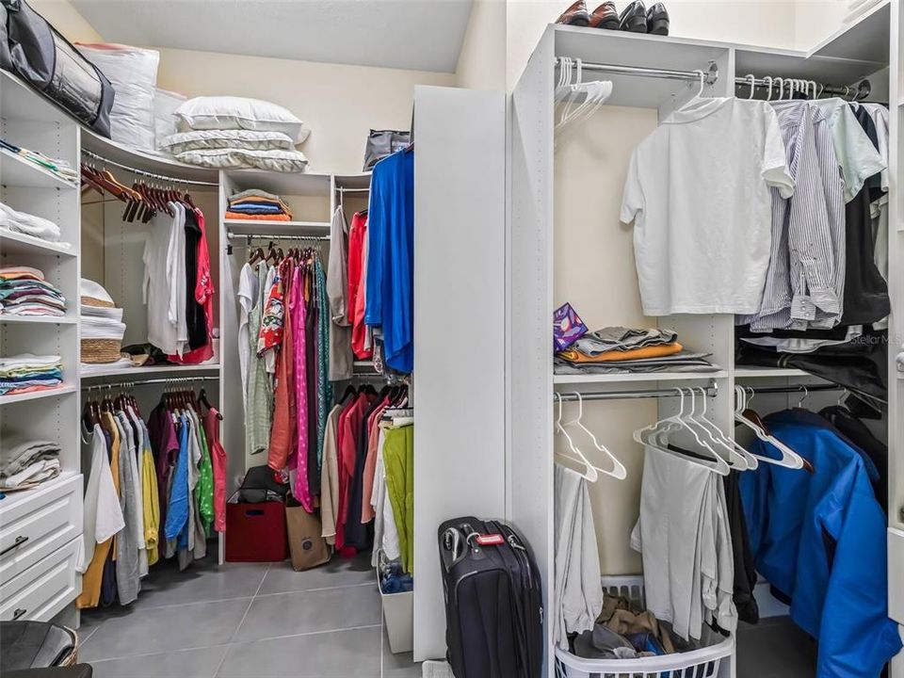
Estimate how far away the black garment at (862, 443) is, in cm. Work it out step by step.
Edges: (821, 408), (887, 508)
True span ~ 41.6 cm
Apparent span = sqrt((887 - 821)**2 + (508 - 408)**2) = 120 px
Focal length ~ 450 px
Depth = focal length * true span / apparent span = 450 * 41.6 / 120 = 156.0 cm
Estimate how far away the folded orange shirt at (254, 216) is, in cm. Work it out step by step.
Edges: (225, 215), (292, 217)
True span ~ 36.7 cm
Apparent span = sqrt((292 - 225)**2 + (217 - 215)**2) = 67 px
Depth = focal length * true span / apparent span = 450 * 36.7 / 67 = 246.5 cm
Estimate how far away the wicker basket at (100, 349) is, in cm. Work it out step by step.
Edges: (80, 350), (121, 351)
True span ~ 17.9 cm
Apparent span = sqrt((121 - 80)**2 + (351 - 350)**2) = 41 px
Depth = focal length * true span / apparent span = 450 * 17.9 / 41 = 196.5 cm
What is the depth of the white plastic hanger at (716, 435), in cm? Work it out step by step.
Edges: (689, 389), (755, 469)
True span ~ 31.1 cm
Apparent span = sqrt((755 - 689)**2 + (469 - 389)**2) = 104 px
Depth = focal length * true span / apparent span = 450 * 31.1 / 104 = 134.6 cm
